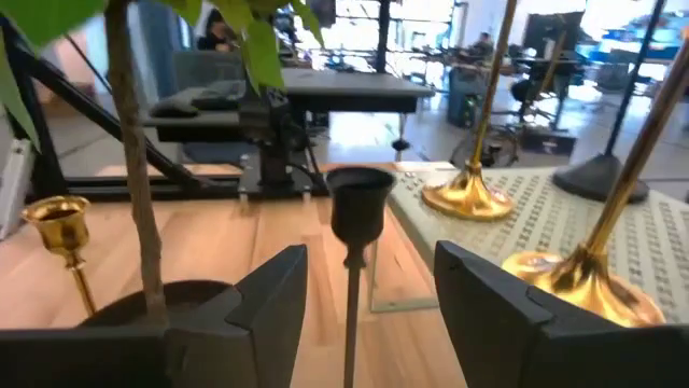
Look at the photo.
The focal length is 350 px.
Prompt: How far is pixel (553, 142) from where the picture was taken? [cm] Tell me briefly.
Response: Close to 359.4 centimeters.

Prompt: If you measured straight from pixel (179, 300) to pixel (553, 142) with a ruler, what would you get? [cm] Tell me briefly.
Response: Estimated: 412.3 centimeters.

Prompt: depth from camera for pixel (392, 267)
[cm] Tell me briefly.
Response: Roughly 44.0 centimeters.

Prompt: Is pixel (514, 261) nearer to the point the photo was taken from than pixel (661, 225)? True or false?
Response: true

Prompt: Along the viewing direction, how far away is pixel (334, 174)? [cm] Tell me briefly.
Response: It's about 16.0 centimeters away.

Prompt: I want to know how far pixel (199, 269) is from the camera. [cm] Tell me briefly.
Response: 42.3 centimeters, roughly.

